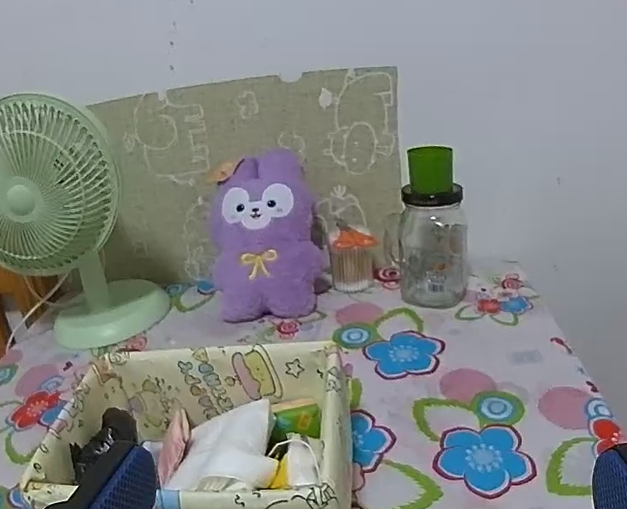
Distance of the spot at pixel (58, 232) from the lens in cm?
54.1
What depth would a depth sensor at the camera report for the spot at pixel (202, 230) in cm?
76.5
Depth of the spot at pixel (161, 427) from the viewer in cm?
41.4
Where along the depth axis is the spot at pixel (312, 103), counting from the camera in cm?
69.1
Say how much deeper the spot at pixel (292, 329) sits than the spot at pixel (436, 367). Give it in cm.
11.0
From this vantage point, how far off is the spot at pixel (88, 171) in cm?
53.1
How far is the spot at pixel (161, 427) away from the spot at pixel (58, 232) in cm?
26.2
